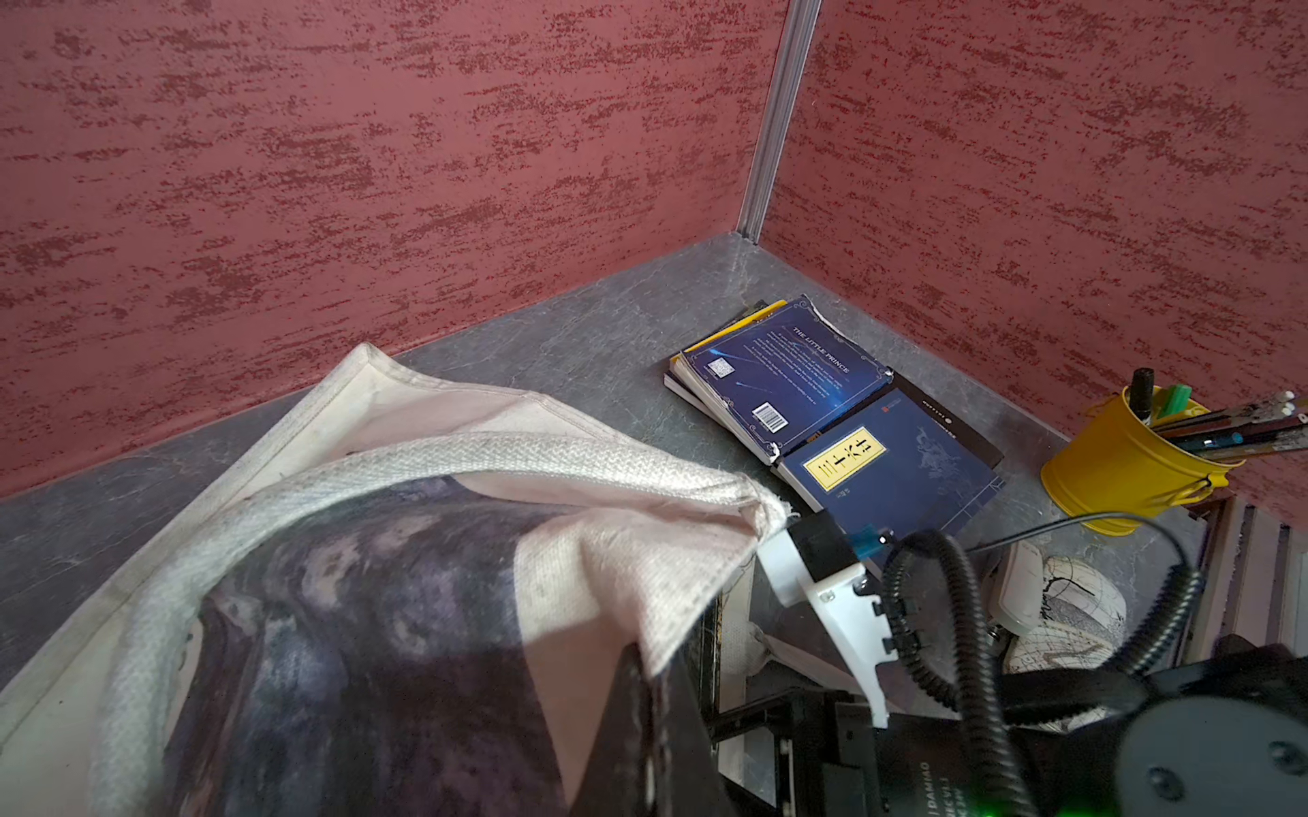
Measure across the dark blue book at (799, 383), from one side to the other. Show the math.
True span ≈ 14.3 cm
Edges: (756, 322), (828, 424)
Span in pixels = sqrt((828 - 756)^2 + (424 - 322)^2) = 125 px
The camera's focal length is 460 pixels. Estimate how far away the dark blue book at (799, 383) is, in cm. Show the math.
Distance = focal length * true span / span in pixels = 460 * 14.3 / 125 = 52.6 cm
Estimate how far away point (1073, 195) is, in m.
0.536
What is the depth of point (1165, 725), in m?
0.124
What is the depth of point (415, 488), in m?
0.159
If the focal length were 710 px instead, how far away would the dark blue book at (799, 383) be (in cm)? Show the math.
Distance = focal length * true span / span in pixels = 710 * 14.3 / 125 = 81.2 cm
